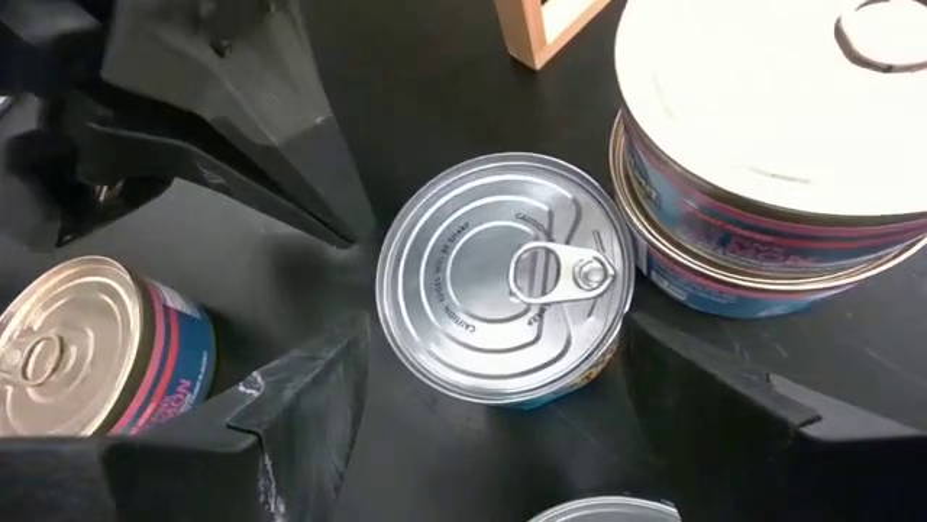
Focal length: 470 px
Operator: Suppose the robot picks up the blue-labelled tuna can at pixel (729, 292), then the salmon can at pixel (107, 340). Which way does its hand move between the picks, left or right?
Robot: left
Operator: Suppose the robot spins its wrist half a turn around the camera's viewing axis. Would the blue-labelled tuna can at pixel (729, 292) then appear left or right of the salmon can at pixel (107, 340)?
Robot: left
